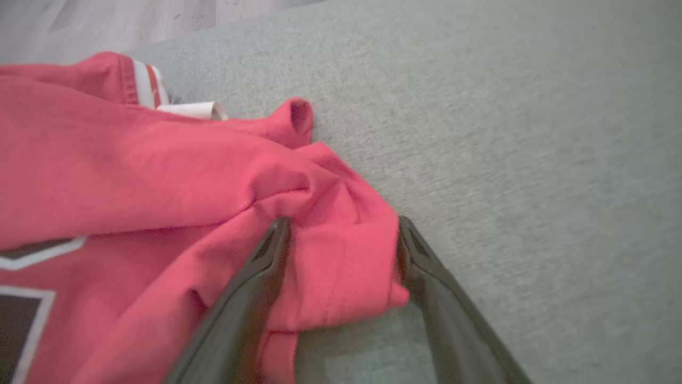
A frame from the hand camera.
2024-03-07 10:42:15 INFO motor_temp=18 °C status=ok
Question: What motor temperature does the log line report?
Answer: The log line reports a motor temperature of 18 °C.

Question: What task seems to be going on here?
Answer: Handling or folding fabric

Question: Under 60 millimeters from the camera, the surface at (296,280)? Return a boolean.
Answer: false

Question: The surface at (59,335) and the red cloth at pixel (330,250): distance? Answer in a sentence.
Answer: From the surface at (59,335) to the red cloth at pixel (330,250) it is 86 millimeters.

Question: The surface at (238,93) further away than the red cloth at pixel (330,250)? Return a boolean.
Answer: true

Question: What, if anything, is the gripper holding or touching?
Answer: The gripper's fingers are on either side of a bunched part of the red fabric and appear to be pinching it.

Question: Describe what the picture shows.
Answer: A crumpled red piece of fabric with black and white markings lies on a grey-green surface, with two dark gripper fingers at one part of it.

